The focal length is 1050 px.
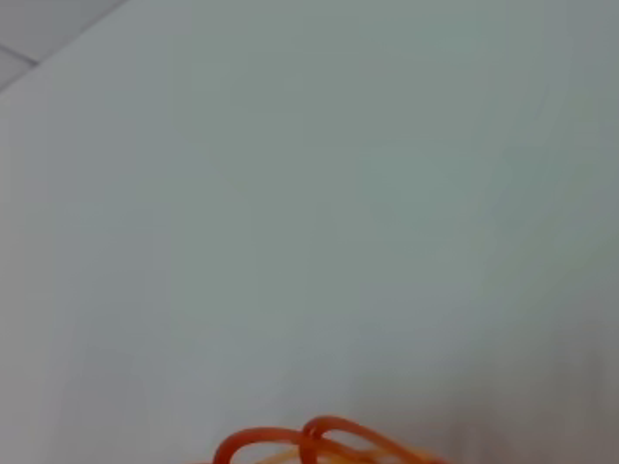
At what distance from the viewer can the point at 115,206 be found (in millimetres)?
459

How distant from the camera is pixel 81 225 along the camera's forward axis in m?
0.478

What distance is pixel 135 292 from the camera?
42.1cm

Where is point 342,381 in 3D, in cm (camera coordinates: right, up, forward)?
(1.0, -4.3, 31.0)

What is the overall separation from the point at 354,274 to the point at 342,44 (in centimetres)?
9.1

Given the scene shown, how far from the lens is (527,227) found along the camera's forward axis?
0.274 metres

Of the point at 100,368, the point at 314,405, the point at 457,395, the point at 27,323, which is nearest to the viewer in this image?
the point at 457,395

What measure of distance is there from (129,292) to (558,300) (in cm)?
21.2

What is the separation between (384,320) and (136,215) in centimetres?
16.8

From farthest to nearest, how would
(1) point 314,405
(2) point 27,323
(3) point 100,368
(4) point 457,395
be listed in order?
1. (2) point 27,323
2. (3) point 100,368
3. (1) point 314,405
4. (4) point 457,395

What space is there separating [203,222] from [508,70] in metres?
0.147

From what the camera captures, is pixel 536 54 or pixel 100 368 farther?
pixel 100 368

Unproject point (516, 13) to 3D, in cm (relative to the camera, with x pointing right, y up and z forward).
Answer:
(6.1, 6.4, 30.4)

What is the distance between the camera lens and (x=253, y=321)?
354 mm

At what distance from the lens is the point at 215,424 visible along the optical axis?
352 millimetres

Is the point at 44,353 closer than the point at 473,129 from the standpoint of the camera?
No

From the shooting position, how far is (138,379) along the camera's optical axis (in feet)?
1.303

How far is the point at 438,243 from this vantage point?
298mm

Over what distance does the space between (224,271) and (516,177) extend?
5.16 inches

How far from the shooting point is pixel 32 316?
48.4 centimetres

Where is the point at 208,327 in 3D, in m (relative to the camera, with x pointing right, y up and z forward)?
(-0.035, -0.033, 0.374)

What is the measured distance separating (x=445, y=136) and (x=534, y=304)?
0.067 metres

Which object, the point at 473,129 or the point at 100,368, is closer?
the point at 473,129
